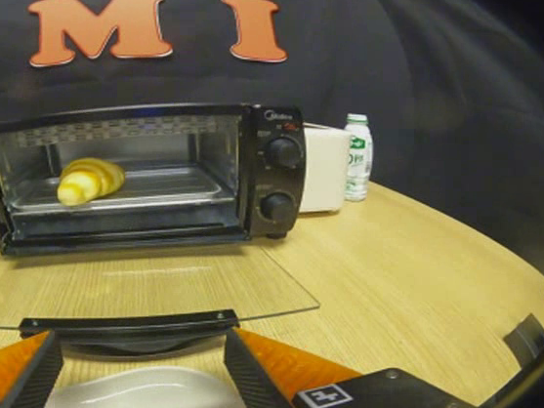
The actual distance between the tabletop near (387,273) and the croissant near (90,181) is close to 0.34 metres.
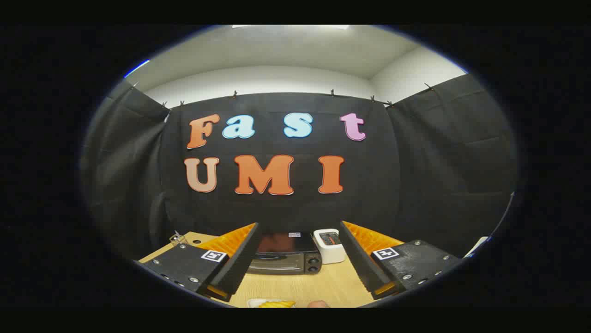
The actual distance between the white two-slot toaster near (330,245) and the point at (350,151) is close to 0.71 metres.
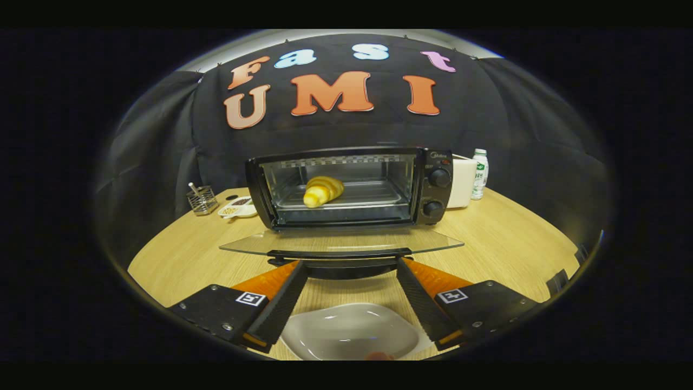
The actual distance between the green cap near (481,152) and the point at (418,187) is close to 0.33 metres.
